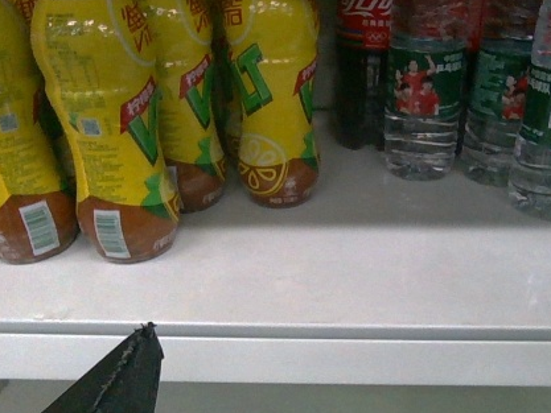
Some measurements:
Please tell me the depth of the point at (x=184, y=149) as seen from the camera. around 404 mm
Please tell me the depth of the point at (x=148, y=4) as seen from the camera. around 355 mm
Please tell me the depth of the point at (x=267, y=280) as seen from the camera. around 351 mm
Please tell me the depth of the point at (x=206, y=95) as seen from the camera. around 404 mm
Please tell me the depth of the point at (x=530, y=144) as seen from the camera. around 385 mm
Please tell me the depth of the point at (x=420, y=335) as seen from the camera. around 305 mm
